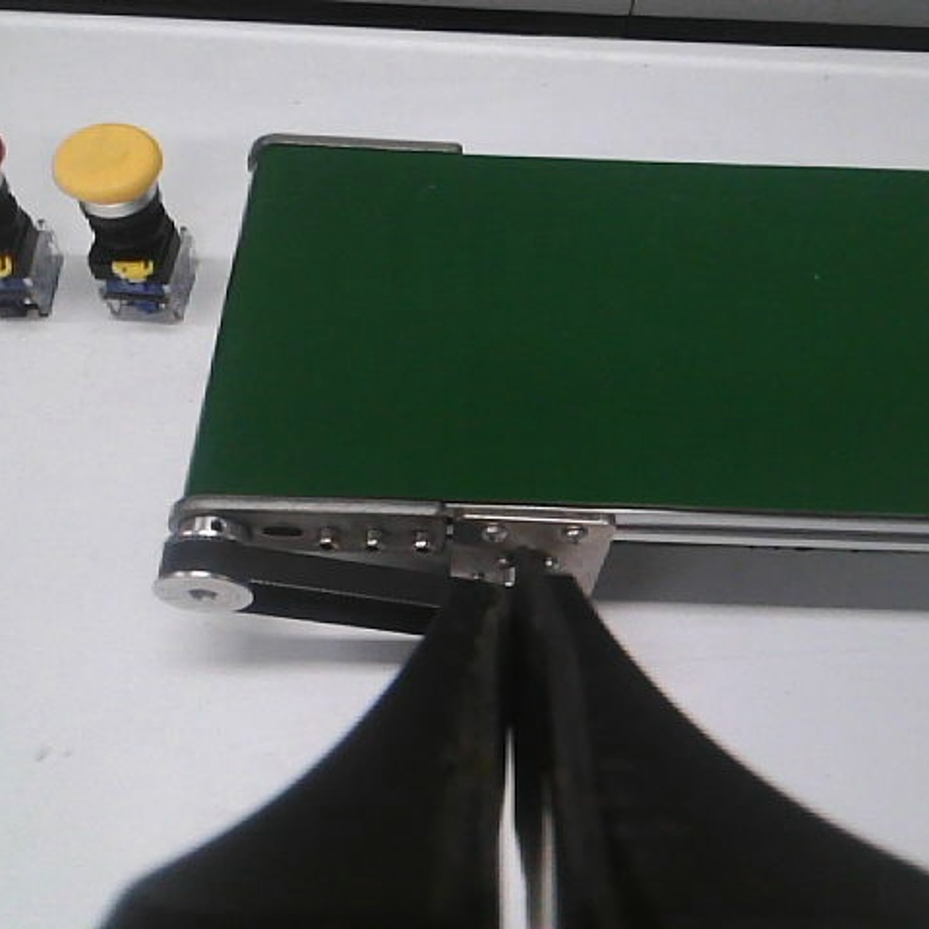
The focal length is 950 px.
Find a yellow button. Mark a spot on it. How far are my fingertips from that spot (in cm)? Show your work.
Where the fingertips would meet: pixel (503, 696), depth: about 11.6 cm
Yellow button: pixel (107, 163), depth: about 34.5 cm
Ahead = object depth - fingertip depth = 34.5 - 11.6 = 22.9 cm
Right of the fingertips: about -14.3 cm
Down from the fingertips: about -12.7 cm
Straight-line distance = sqrt(ahead^2 + right^2 + down^2) = sqrt(22.9^2 + (-14.3)^2 + (-12.7)^2) = 29.8 cm
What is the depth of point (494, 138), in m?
0.471
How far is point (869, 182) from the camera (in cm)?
36.8
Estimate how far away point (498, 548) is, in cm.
29.8
